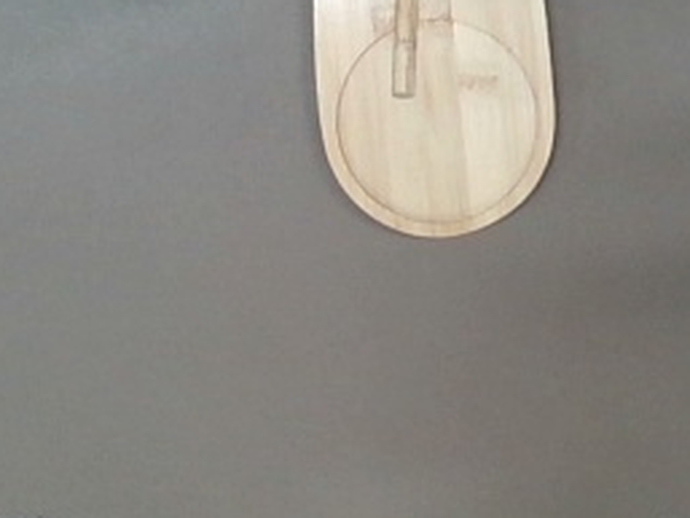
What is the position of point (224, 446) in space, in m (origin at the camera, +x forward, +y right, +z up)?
(0.675, -0.075, -0.118)

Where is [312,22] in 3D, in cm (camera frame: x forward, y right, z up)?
(60.4, -1.8, 13.8)

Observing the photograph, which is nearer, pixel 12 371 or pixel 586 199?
pixel 586 199

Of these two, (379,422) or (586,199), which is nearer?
(586,199)

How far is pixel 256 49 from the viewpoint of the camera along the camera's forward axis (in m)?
0.619

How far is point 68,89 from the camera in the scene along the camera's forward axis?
634 millimetres

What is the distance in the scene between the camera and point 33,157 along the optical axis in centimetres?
64.5

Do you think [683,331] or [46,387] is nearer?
[683,331]

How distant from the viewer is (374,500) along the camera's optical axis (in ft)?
2.211

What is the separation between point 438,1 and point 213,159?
166 mm

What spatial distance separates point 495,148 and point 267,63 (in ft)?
0.476

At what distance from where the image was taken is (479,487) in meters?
0.665

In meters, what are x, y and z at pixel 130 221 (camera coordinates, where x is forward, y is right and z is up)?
(0.648, -0.130, 0.024)

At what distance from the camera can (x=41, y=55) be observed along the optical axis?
0.631 m

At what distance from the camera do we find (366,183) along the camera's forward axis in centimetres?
61.9

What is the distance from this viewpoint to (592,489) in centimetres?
65.8

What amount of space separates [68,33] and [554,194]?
1.005ft

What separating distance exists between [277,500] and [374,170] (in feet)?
0.735

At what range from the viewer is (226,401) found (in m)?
0.668

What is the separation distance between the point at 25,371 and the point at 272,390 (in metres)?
0.157

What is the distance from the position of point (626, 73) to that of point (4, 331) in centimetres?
41.5
